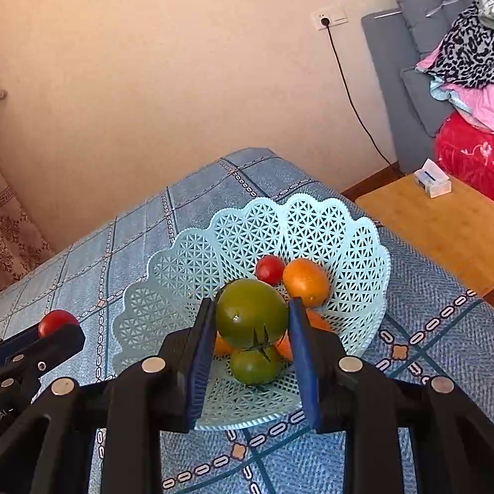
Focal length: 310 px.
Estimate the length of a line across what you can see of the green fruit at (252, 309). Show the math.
True span ≈ 2.7 cm
Edges: (252, 279), (252, 347)
Span in the image = 347 - 279 = 68 px
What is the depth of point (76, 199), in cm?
114.1
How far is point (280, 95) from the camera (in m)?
1.22
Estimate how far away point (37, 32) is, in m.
0.79
